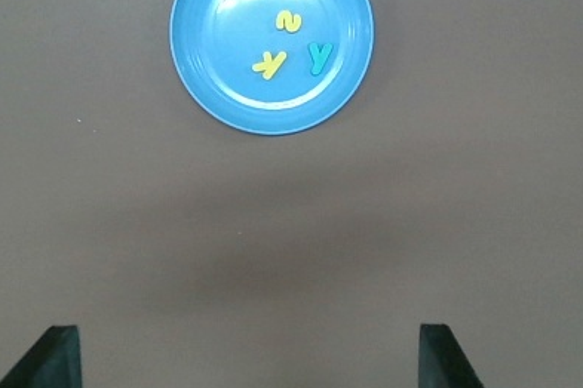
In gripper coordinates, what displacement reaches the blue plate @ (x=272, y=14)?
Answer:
left by 0.6 cm, up by 13.2 cm, forward by 42.1 cm
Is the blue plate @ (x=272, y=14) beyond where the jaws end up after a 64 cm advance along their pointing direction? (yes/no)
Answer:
no
